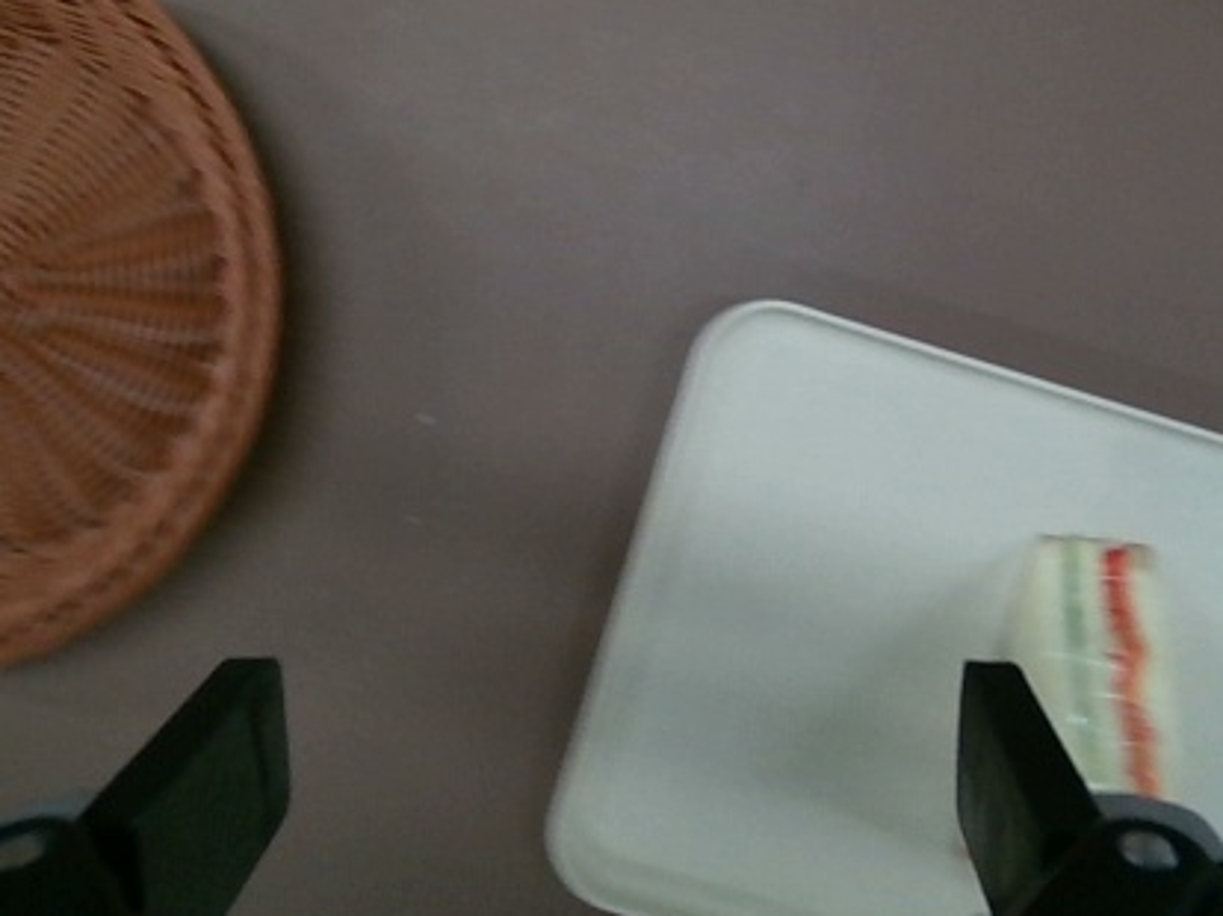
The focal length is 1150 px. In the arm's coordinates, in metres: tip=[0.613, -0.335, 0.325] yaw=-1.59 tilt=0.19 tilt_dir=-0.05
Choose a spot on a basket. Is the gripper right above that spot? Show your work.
Basket: pixel (22, 276)
Where the gripper would land: (680, 449)
Error right in the picture: about -0.269 m
Error up in the picture: about 0.075 m
Picture right, in the arm's axes = (cos(yaw), sin(yaw)) = (cos(-1.59), sin(-1.59)) = (-0.019, -1.000)
Picture up, in the arm's axes = (-sin(yaw), cos(yaw)) = (1.000, -0.019)
Move = error right * picture right + error up * picture up = -0.269 * (-0.019, -1.000) + 0.075 * (1.000, -0.019) = (0.080, 0.268) m
New position = tip + move = (0.613, -0.335) + (0.080, 0.268) = (0.693, -0.067) m
Length of the move = sqrt(0.080^2 + 0.268^2) = 0.280 m
Lined up (within 0.02 m)? 0.280 >= 0.02, so no
